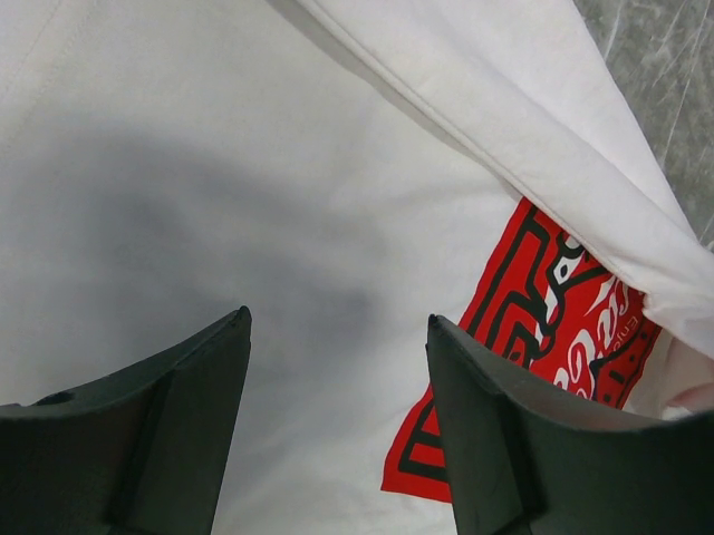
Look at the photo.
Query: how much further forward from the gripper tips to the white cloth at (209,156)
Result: 37 mm
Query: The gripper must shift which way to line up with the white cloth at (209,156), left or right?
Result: left
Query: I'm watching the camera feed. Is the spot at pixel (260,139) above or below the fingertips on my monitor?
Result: above
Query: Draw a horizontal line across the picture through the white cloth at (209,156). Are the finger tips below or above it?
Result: below
